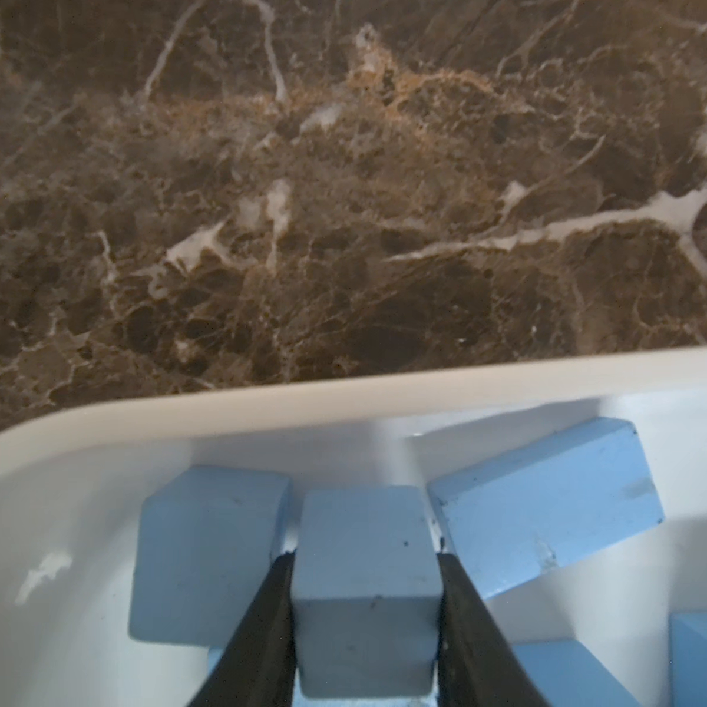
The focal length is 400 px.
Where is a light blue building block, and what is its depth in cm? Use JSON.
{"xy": [367, 587], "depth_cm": 7.7}
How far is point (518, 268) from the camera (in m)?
0.130
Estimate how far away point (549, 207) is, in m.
0.132
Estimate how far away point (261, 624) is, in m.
0.071
